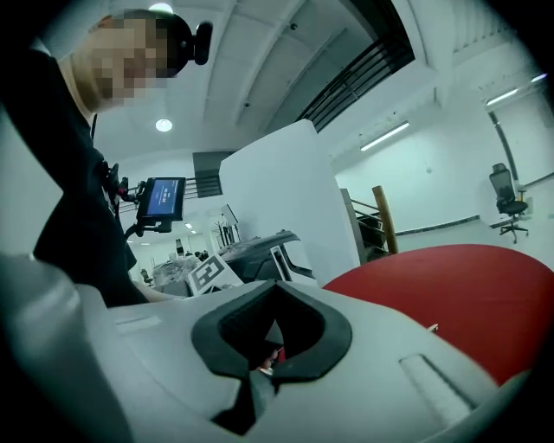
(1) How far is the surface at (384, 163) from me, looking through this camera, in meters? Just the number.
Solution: 2.449
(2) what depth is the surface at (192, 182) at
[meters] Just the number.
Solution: 5.170
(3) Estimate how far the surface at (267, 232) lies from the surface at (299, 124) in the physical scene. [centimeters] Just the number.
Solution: 116.8
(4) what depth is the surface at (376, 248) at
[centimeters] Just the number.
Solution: 187.6
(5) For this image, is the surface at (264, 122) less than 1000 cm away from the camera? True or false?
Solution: true
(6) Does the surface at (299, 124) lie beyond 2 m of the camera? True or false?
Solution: false
